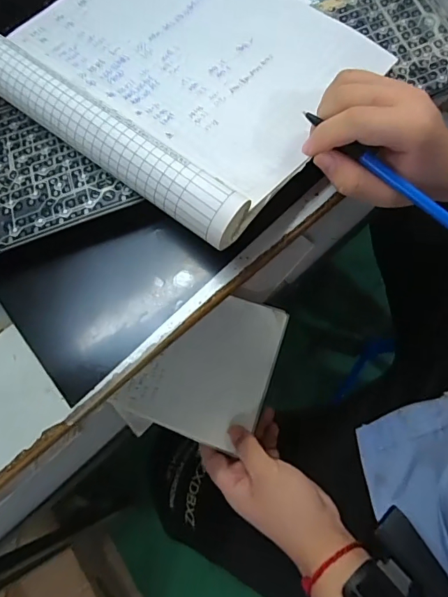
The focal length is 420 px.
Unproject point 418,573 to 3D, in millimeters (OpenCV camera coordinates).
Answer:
(156, 211, 384)

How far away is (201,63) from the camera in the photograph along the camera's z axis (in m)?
0.315

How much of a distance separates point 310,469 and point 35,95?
505 mm

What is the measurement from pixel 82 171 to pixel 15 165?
58 millimetres

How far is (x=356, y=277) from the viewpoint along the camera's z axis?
3.724 feet

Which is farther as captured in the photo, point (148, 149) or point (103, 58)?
point (103, 58)

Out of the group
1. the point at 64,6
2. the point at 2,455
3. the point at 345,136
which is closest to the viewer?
the point at 345,136

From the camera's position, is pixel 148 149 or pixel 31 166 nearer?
pixel 148 149

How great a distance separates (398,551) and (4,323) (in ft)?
1.192

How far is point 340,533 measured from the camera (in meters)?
0.406

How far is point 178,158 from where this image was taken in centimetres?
26.4

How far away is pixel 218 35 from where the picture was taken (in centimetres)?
32.3

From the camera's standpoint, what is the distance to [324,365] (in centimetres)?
111.5

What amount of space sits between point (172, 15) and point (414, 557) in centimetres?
50.6

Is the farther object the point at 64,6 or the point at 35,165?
the point at 64,6

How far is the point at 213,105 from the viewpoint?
1.000ft

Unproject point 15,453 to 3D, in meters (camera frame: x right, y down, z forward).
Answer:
(-0.130, 0.092, 0.291)

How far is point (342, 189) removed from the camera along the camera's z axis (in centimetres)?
27.1

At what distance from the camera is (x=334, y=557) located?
1.262 ft

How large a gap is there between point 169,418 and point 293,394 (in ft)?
2.223

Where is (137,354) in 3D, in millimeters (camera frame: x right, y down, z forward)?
(-58, 34, 297)

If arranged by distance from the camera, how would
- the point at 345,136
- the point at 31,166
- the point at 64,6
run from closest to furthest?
the point at 345,136 < the point at 31,166 < the point at 64,6

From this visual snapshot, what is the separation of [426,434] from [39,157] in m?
0.435
